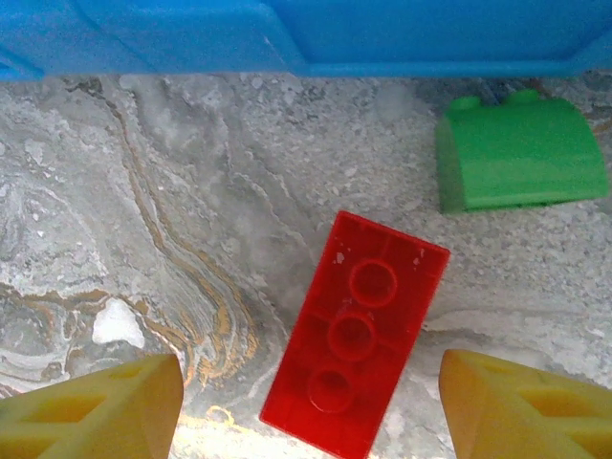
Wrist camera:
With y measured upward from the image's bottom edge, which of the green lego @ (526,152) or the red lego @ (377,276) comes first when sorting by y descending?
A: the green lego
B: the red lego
A: the green lego
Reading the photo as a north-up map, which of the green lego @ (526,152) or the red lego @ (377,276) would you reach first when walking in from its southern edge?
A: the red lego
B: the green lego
A: the red lego
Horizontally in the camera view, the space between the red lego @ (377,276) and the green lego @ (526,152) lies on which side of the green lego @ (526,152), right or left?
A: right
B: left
B: left
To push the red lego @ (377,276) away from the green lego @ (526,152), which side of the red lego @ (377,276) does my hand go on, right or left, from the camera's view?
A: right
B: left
A: right
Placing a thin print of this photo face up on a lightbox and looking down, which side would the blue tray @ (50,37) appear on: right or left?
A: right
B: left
B: left
